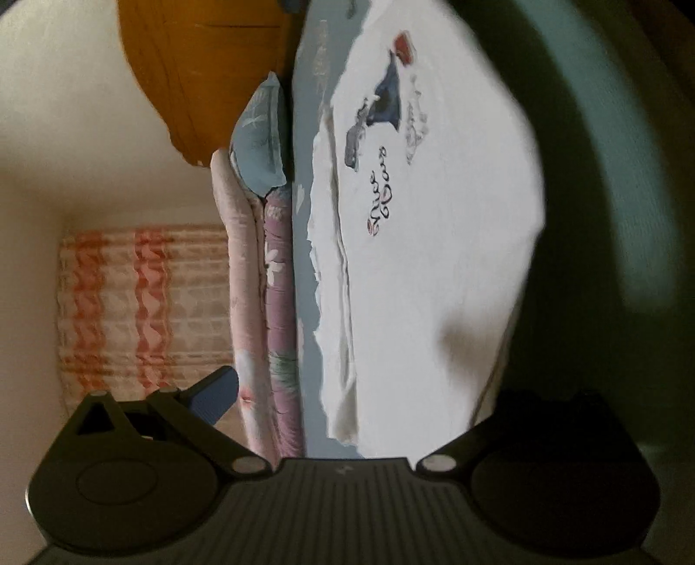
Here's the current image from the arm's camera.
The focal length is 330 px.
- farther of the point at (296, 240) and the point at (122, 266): point at (122, 266)
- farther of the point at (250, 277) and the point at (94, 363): point at (94, 363)
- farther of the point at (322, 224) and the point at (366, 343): point at (322, 224)
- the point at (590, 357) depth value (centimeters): 8.4
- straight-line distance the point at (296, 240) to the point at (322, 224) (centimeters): 42.8
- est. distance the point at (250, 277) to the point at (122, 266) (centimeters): 200.9
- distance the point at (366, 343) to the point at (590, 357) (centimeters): 22.9
